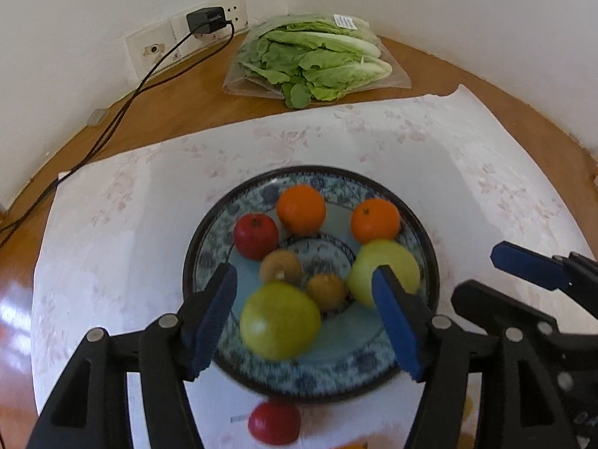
Q: Suppose a depth sensor's output is colored so far things are bright and near things are dark. Which of the red apple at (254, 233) or the dark red fruit at (274, 423) shows up brighter?
A: the red apple
Q: Starting from the middle of the photo, should the arm slide left or right to touch the plugged-in charger?
A: left
Q: Is the statement that the red apple outsizes the plastic bag at (348, 65) in real life untrue?
A: yes
Q: Where would you grab the plugged-in charger, its right or left side, to pull it in toward the middle of the image?
A: right
Q: To stretch a string straight from the camera to one object, which needs the shorter string, the plugged-in charger or the dark red fruit at (274, 423)?
A: the dark red fruit
Q: A graduated filter darkens the photo progressively toward its bottom edge. Which of the dark red fruit at (274, 423) or the red apple gets darkened more?
A: the dark red fruit
